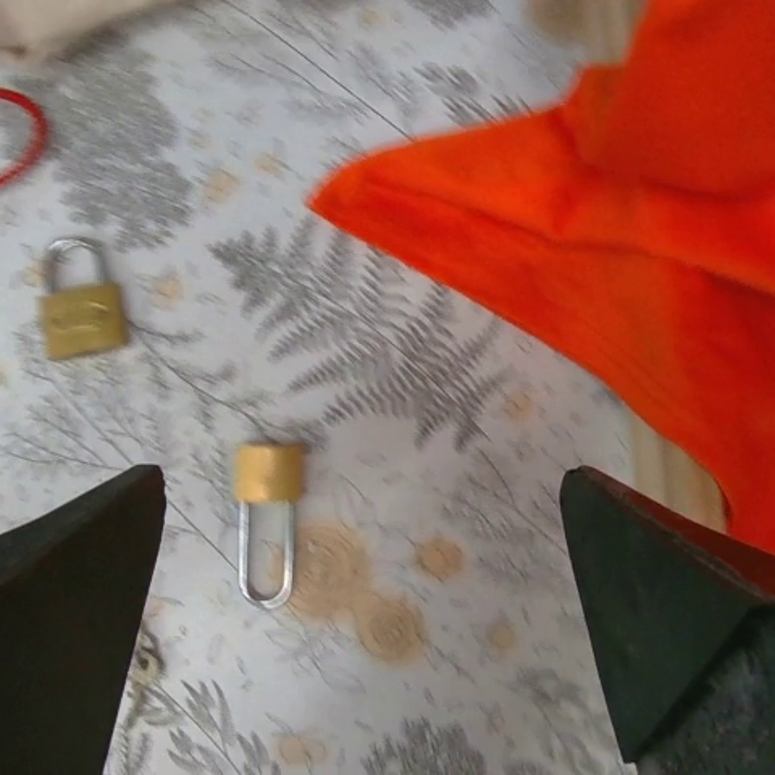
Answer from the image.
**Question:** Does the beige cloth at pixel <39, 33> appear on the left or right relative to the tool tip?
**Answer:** left

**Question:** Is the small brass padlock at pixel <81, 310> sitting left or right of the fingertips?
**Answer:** left

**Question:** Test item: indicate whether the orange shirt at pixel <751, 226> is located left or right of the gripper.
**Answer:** right

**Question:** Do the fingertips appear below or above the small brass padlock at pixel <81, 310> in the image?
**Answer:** Below.

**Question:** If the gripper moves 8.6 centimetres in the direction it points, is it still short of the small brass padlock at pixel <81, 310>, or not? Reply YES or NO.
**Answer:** YES.

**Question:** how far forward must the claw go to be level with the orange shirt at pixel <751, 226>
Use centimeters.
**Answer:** 15.5

